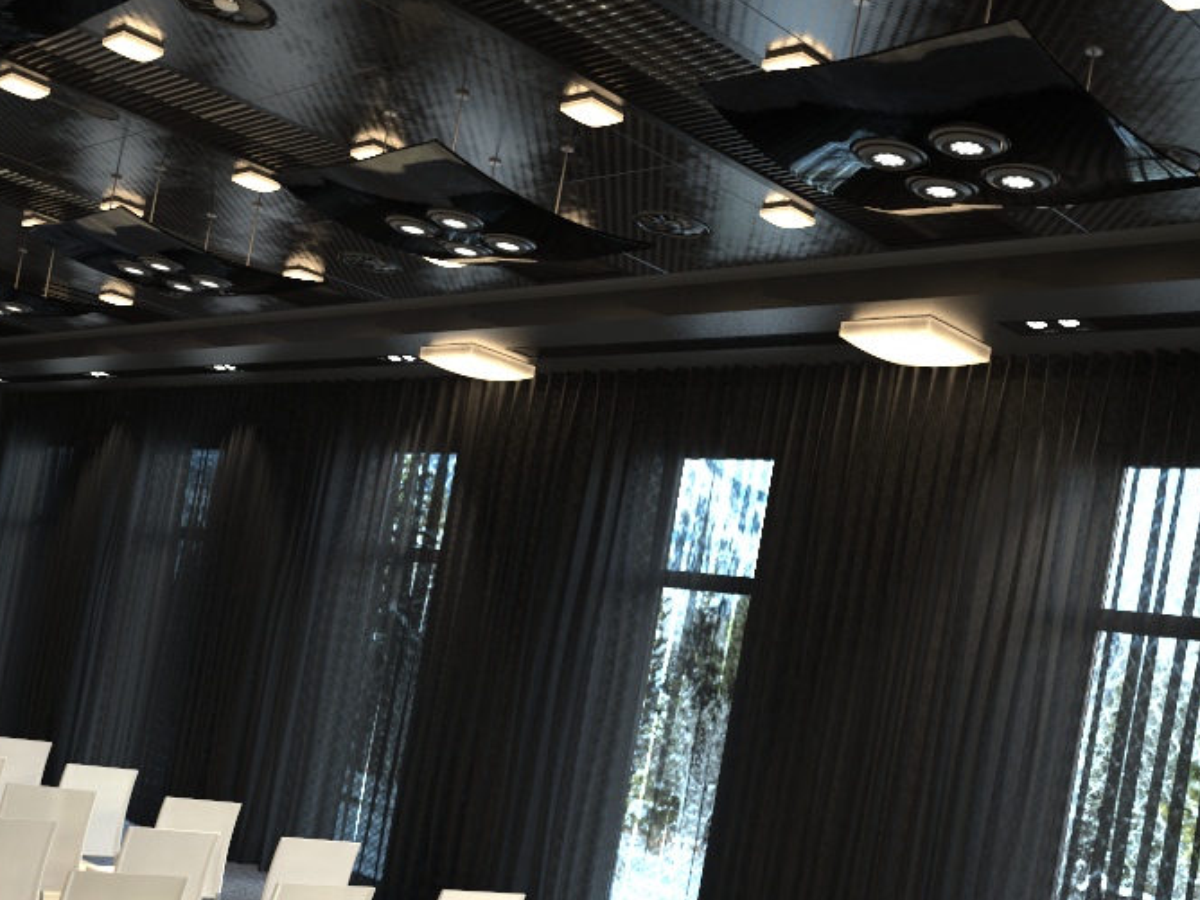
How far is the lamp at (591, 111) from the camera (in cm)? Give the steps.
Edges: (565, 96), (620, 123)
Real size ≈ 21.7 cm
Size in the image = √((620 - 565)² + (123 - 96)²) = 61 px
Focal length ≈ 1590 px
Distance = focal length × real size / size in the image = 1590 × 21.7 / 61 = 565.6 cm
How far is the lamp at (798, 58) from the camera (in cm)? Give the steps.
Edges: (762, 67), (827, 58)
Real size ≈ 20.6 cm
Size in the image = √((827 - 762)² + (67 - 58)²) = 66 px
Distance = focal length × real size / size in the image = 1590 × 20.6 / 66 = 496.3 cm
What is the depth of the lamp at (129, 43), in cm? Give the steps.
Edges: (105, 33), (163, 55)
Real size ≈ 22.4 cm
Size in the image = √((163 - 105)² + (55 - 33)²) = 62 px
Distance = focal length × real size / size in the image = 1590 × 22.4 / 62 = 574.5 cm
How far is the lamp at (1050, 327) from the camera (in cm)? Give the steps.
Edges: (1003, 322), (1094, 322)
Real size ≈ 39.1 cm
Size in the image = 1094 - 1003 = 91 px
Distance = focal length × real size / size in the image = 1590 × 39.1 / 91 = 683.2 cm
